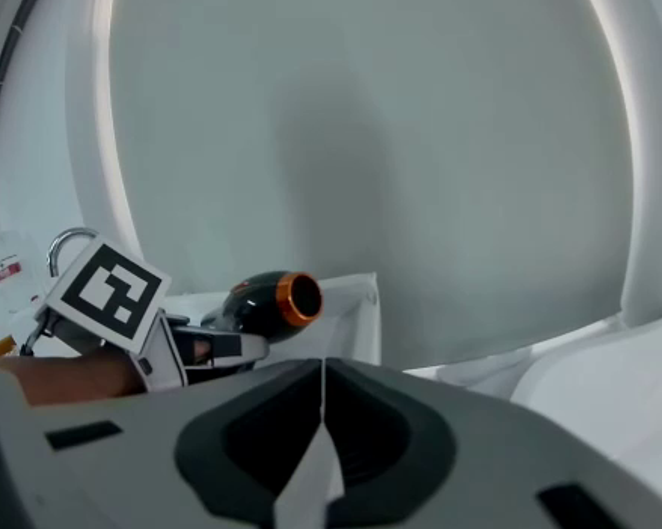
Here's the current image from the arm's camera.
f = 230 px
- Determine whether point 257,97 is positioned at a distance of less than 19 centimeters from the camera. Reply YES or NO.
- NO
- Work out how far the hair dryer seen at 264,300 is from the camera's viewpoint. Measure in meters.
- Approximately 0.200 meters
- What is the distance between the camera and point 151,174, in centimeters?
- Approximately 52.1 centimeters
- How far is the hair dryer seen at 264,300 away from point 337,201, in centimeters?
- Approximately 32.3 centimeters
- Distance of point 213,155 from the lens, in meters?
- Approximately 0.473 meters
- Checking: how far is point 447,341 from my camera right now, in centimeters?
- Approximately 54.9 centimeters
